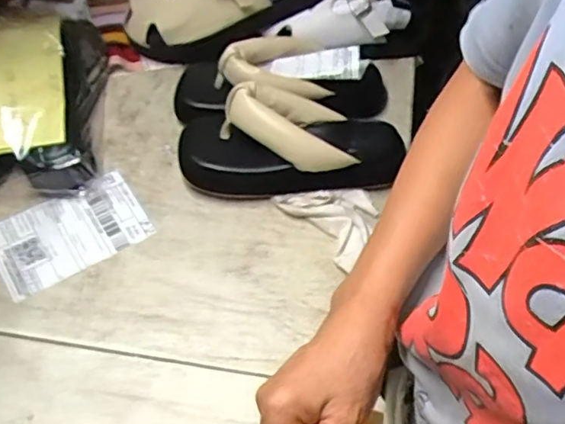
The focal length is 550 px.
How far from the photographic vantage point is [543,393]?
0.722 feet

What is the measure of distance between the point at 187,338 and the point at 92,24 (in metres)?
0.464

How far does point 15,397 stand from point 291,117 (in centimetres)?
38.1

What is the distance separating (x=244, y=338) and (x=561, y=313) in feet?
1.224

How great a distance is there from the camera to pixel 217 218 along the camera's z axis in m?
0.612

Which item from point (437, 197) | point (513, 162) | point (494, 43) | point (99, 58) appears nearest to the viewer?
point (513, 162)

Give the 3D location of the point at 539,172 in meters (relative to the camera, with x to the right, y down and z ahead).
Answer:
(0.098, -0.015, 0.205)

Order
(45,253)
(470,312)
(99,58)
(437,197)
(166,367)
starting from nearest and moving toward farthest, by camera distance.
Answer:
(470,312), (437,197), (166,367), (45,253), (99,58)

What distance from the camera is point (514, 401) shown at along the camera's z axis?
0.796ft

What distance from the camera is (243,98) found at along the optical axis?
583 mm

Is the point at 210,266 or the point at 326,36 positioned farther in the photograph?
the point at 326,36

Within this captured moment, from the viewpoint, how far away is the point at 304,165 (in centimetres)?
59.0

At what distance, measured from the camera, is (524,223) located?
21.5cm

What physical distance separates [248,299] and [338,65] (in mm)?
283

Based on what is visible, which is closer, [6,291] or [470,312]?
[470,312]

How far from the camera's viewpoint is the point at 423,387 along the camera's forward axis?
36.2 cm

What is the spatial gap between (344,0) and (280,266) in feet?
1.167

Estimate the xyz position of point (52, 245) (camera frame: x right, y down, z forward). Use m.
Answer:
(-0.233, 0.035, 0.583)

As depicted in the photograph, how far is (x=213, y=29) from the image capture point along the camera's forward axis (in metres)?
0.697

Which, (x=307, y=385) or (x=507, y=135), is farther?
(x=307, y=385)

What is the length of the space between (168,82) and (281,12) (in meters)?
0.170

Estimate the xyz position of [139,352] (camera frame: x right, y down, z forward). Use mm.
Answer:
(-132, 131, 528)

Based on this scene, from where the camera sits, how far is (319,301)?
21.91 inches
